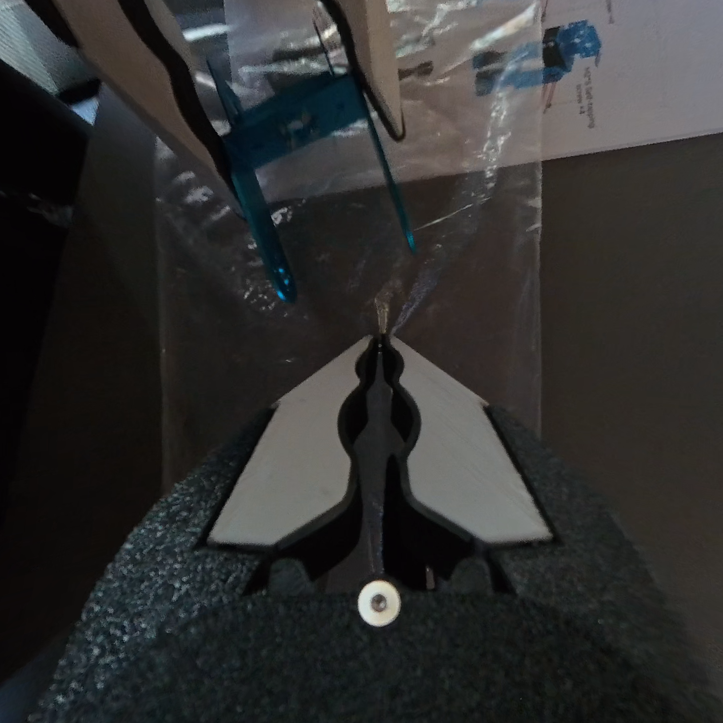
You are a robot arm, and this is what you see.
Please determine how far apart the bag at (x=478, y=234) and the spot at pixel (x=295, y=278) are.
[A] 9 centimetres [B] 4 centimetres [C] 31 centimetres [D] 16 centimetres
[A] 9 centimetres

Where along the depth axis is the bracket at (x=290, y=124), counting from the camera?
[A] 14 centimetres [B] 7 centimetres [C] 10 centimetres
[A] 14 centimetres

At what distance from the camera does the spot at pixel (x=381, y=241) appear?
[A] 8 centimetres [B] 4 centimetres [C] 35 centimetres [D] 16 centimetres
[D] 16 centimetres

